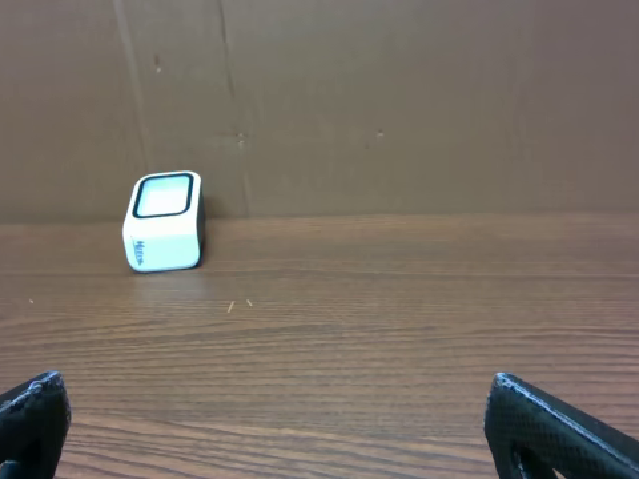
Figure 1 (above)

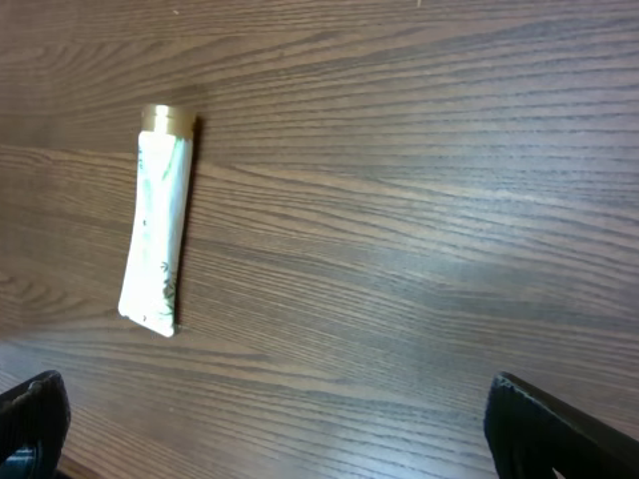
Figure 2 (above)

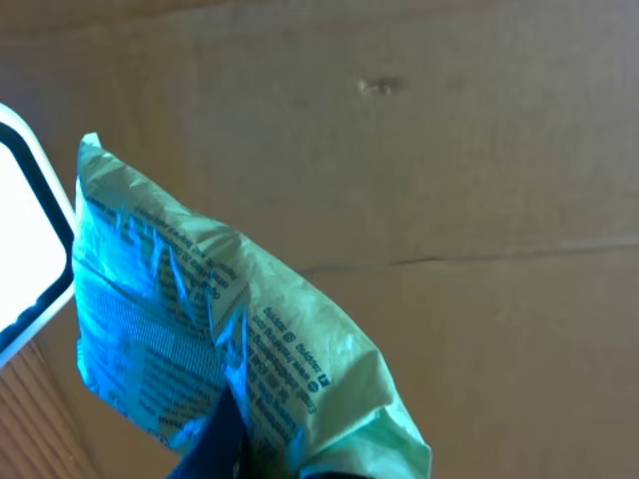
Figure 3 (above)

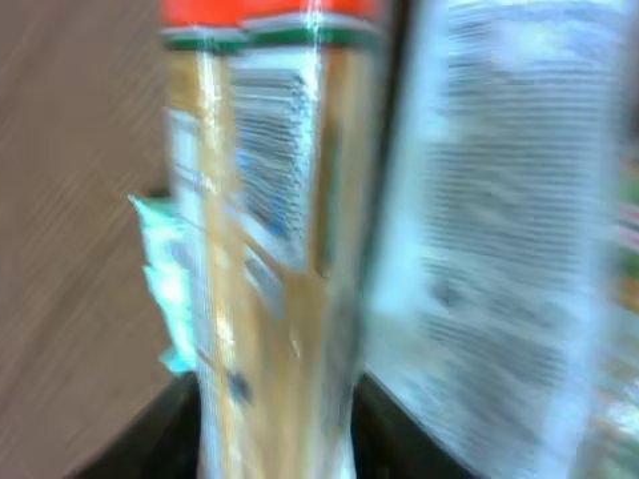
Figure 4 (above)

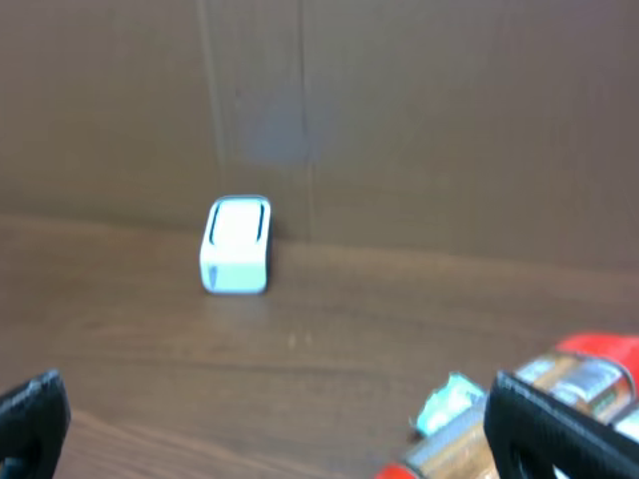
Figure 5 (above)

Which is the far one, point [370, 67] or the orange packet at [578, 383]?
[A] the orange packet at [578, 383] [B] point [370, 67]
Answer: B
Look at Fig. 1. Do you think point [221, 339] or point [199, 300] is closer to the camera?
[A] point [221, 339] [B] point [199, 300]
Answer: A
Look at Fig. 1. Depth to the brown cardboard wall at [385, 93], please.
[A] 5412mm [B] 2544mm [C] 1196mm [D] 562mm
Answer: D
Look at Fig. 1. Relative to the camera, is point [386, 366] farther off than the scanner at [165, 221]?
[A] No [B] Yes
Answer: A
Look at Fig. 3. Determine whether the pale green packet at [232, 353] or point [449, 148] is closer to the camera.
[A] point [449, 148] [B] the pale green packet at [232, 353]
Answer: B
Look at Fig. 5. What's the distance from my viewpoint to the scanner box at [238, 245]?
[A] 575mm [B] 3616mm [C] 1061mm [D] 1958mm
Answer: A
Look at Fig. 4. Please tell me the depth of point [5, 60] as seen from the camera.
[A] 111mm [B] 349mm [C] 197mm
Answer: C
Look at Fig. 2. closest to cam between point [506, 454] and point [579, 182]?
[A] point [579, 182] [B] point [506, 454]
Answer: B
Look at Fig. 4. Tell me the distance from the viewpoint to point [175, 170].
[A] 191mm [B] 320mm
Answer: A
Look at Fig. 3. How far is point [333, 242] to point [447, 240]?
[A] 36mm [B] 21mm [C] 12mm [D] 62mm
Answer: D
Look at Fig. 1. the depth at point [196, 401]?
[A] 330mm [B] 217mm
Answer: A
